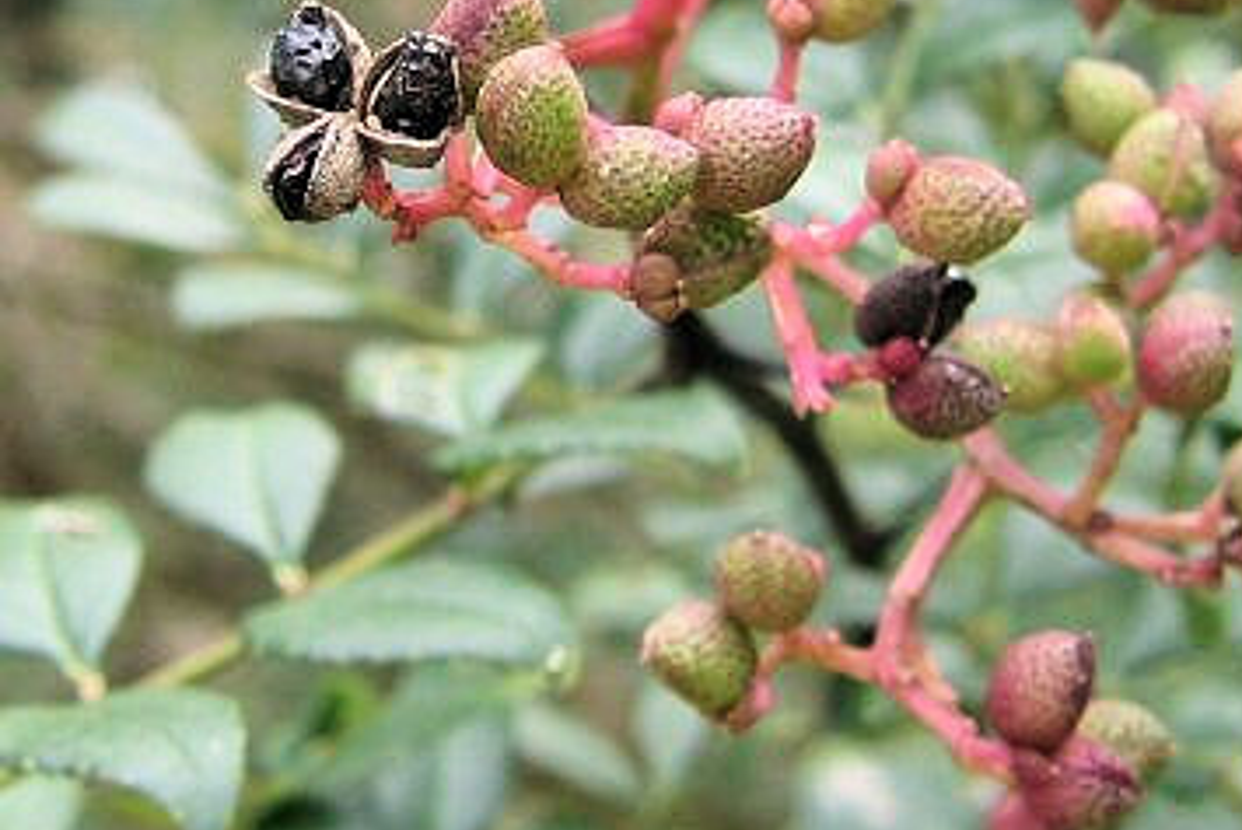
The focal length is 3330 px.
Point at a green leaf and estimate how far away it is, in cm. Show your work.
Pixel: (421, 618)
Opposite edges: (246, 621), (565, 614)
Size in pixels = sqrt((565 - 246)^2 + (621 - 614)^2) = 319 px
True size ≈ 1.3 cm
Depth = focal length * true size / size in pixels = 3330 * 1.3 / 319 = 13.6 cm
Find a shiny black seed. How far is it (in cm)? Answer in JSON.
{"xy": [914, 306], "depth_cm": 11.7}
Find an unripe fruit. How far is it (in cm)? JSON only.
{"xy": [743, 148], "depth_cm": 11.1}
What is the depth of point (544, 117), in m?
0.108
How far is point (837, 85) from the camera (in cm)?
15.9
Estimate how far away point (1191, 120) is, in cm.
13.1
